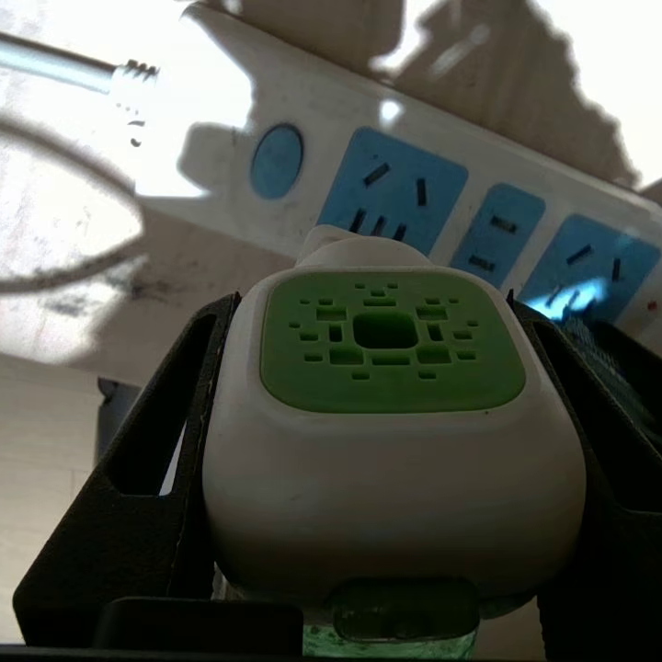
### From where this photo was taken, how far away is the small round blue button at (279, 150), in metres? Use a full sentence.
The camera sees the small round blue button at (279, 150) at a depth of 0.160 metres.

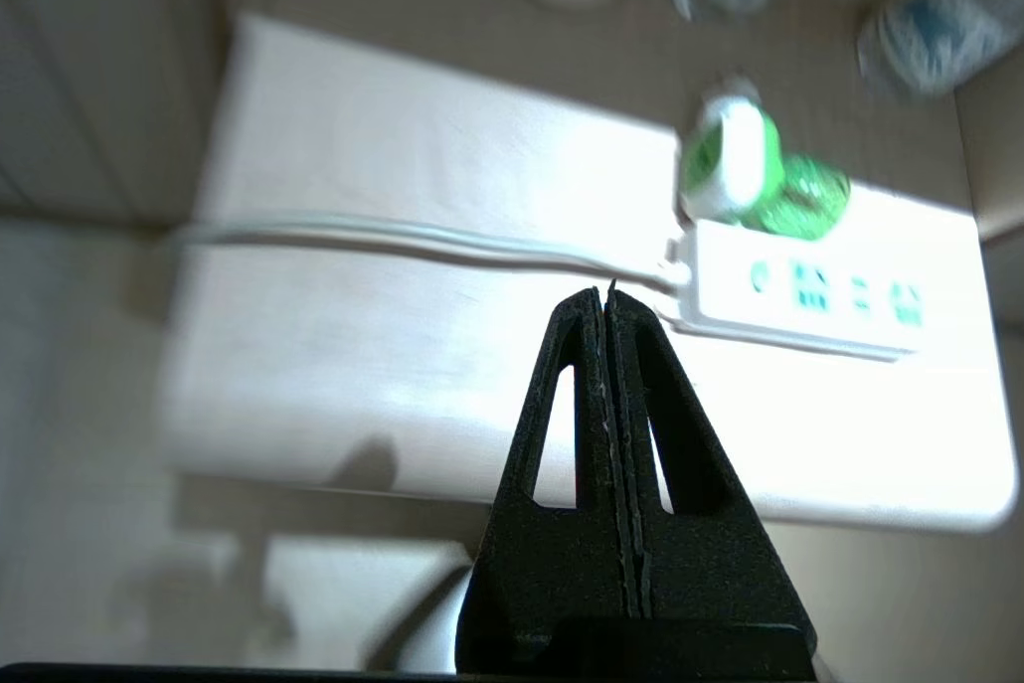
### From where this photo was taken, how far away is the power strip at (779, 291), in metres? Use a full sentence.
The camera sees the power strip at (779, 291) at a depth of 0.334 metres.

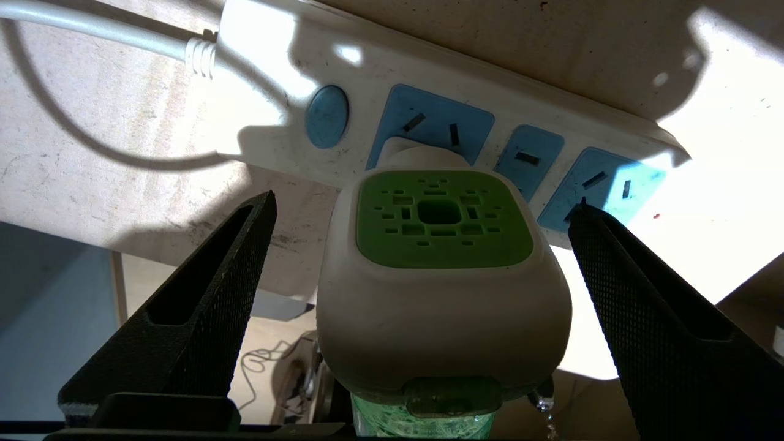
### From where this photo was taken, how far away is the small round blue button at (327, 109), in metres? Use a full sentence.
The camera sees the small round blue button at (327, 109) at a depth of 0.126 metres.

